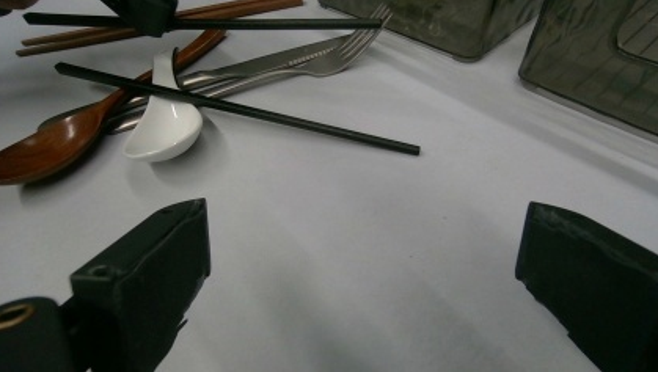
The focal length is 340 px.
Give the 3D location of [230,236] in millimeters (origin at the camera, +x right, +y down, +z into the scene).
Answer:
(-44, 23, 153)

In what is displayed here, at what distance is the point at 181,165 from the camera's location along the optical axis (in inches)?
7.30

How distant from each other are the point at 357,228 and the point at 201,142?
0.352 feet

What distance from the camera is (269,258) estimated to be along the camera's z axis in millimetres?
143

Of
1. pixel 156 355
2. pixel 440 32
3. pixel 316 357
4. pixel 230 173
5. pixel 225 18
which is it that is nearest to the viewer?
pixel 156 355

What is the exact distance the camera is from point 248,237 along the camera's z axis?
0.151 meters

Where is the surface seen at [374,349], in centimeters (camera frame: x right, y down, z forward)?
(1.6, 5.6, 11.6)

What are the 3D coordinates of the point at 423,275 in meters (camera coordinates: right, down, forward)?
(0.036, 0.034, 0.130)

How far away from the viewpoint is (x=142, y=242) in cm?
6.4

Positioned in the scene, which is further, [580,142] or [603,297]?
[580,142]

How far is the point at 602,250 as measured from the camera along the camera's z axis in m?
0.064

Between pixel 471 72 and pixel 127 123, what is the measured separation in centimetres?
21.1

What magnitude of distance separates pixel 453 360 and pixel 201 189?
0.440 feet

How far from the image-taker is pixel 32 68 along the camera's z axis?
0.281m

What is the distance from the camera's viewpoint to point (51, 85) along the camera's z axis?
260mm

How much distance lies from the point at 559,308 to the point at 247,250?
11.2cm

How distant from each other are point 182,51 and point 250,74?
0.066m

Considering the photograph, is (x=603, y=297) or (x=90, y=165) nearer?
(x=603, y=297)

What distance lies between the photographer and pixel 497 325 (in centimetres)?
11.5

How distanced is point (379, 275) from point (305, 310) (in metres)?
0.031

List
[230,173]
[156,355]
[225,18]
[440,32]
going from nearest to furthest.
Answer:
[156,355]
[230,173]
[440,32]
[225,18]

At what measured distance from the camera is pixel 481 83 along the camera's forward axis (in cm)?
19.4

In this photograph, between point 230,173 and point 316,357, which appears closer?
point 316,357
